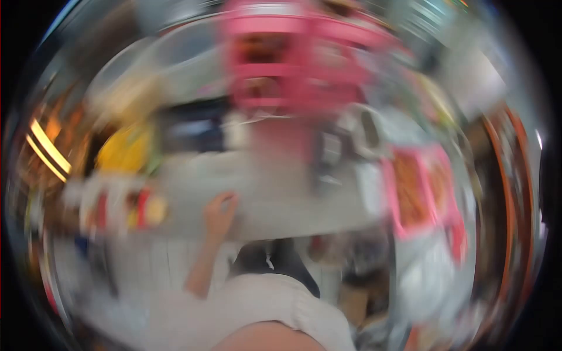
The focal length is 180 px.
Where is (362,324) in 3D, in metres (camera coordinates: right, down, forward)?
(0.493, 0.831, 0.712)

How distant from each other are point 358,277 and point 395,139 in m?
0.77

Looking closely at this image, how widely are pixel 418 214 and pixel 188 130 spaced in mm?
795

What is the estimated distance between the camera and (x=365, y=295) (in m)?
0.76

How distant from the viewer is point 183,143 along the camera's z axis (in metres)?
0.50

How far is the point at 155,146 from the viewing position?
0.49 meters

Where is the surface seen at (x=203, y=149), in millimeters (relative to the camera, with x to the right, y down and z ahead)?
(-229, -98, 514)

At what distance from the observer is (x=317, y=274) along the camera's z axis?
116.0 cm

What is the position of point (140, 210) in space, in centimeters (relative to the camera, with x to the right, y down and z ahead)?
(-39.9, 8.5, 40.6)

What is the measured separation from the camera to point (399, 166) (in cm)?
47.9

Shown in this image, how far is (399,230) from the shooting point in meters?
0.44

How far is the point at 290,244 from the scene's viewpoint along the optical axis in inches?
47.36

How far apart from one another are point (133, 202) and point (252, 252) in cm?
89.6

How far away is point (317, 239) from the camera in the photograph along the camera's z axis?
74.3 cm

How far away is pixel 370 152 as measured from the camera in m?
0.44
